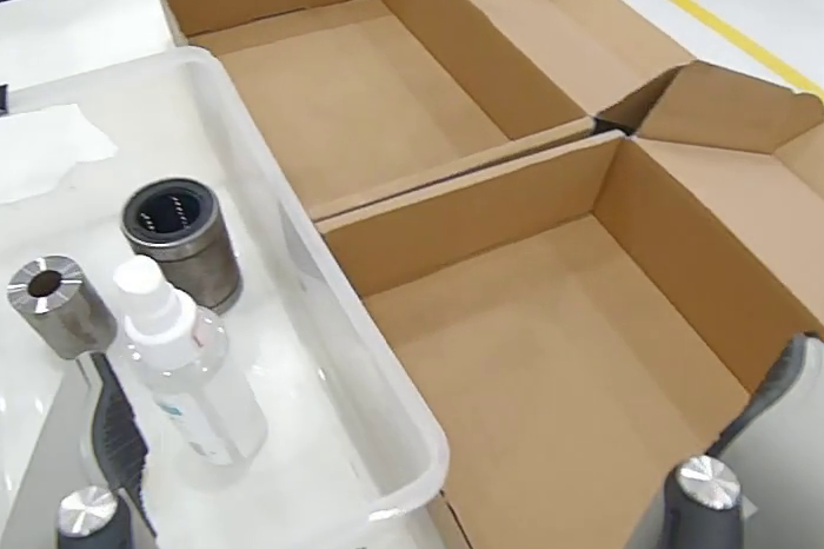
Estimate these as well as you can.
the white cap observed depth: 20.1 centimeters
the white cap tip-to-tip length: 4.3 centimeters
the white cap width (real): 2.6 centimeters
